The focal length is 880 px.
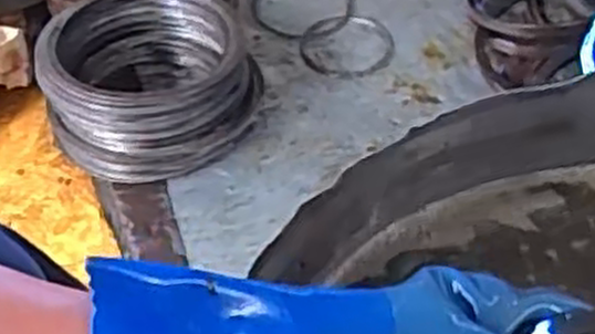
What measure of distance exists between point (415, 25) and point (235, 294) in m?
0.855

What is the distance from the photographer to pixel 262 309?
336 mm

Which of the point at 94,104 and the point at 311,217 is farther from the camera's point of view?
the point at 94,104

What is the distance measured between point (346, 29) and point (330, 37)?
25 millimetres

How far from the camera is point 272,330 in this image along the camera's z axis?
13.19 inches

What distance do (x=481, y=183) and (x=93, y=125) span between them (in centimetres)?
46.5

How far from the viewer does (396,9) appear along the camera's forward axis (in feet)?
3.836

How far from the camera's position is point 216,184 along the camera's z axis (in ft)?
3.195

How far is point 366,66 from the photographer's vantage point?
109.7 cm

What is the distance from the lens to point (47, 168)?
1.037 metres

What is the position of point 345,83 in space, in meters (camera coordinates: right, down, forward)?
(0.059, -0.103, 1.080)

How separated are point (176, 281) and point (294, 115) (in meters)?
0.718

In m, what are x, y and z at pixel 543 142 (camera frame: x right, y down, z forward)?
(0.159, -0.016, 0.573)

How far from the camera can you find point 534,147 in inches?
22.78

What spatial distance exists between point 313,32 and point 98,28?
280 mm

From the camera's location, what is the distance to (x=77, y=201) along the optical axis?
39.70 inches

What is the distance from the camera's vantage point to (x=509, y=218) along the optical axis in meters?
0.578

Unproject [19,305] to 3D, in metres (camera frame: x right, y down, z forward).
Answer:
(-0.107, 0.053, 0.343)
